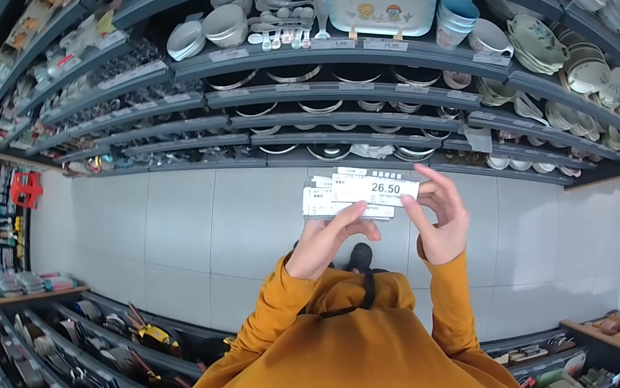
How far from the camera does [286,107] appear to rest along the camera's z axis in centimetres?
92.6

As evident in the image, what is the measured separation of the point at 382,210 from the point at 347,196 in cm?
4.5

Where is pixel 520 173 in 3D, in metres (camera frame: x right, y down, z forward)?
(1.264, -0.153, 1.223)

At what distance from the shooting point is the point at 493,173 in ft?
4.144

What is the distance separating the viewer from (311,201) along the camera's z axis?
29.3 centimetres

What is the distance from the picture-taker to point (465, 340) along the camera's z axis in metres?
0.311

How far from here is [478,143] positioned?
98.6 centimetres

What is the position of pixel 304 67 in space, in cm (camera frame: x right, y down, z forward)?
(-1.5, -37.3, 71.6)

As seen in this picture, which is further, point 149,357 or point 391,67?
point 149,357

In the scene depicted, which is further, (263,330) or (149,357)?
(149,357)

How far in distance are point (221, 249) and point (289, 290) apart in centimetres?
138.2

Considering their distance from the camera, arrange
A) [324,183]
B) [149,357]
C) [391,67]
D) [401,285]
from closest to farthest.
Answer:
1. [324,183]
2. [401,285]
3. [391,67]
4. [149,357]

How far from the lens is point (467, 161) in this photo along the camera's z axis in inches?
50.06

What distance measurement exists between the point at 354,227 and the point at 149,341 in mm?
1726

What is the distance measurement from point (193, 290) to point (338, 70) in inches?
60.96

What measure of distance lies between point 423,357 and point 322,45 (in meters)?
0.613

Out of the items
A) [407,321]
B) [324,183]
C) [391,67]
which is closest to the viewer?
[324,183]

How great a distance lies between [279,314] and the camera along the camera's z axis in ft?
1.103

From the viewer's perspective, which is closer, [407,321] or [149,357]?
[407,321]

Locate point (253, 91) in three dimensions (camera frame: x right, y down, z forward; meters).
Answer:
(-0.174, -0.322, 0.774)

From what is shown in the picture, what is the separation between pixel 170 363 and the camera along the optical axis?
1.091m

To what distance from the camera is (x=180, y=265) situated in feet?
5.347

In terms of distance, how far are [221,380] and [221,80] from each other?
0.814 meters
